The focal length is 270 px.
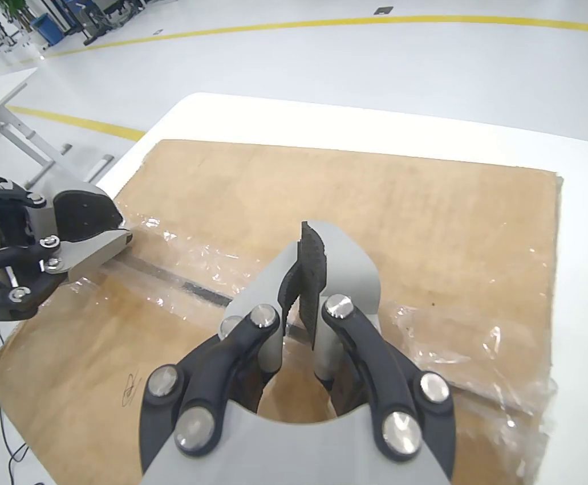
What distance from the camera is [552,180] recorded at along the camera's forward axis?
5.00 inches

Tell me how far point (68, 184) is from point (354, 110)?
1.352 feet

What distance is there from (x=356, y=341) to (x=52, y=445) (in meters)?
0.18

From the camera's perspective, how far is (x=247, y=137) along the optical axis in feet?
1.66

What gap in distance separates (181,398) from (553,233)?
6.27 inches

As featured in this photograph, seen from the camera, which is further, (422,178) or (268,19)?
(268,19)

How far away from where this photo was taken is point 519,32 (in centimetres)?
132.8

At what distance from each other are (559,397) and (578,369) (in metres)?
0.03

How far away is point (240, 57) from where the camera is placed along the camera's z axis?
6.925 ft

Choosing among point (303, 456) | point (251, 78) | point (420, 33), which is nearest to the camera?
point (303, 456)

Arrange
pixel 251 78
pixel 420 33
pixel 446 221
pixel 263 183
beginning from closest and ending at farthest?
1. pixel 446 221
2. pixel 263 183
3. pixel 420 33
4. pixel 251 78

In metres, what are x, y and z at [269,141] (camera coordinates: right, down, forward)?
(-0.047, -0.177, 0.482)

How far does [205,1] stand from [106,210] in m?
4.37

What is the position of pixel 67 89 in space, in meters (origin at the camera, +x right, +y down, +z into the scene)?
(-2.660, -1.791, 3.118)

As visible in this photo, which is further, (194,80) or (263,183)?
(194,80)

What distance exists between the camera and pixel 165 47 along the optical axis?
109.87 inches

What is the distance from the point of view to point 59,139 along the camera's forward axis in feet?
7.91

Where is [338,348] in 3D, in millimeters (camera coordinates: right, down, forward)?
(13, 33, 85)

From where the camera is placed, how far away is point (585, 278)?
0.23 meters

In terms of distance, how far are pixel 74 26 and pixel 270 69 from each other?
498.9 centimetres

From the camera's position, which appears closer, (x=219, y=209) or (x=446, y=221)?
(x=446, y=221)

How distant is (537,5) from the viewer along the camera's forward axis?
1.40 meters

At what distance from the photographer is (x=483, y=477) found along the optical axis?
84mm
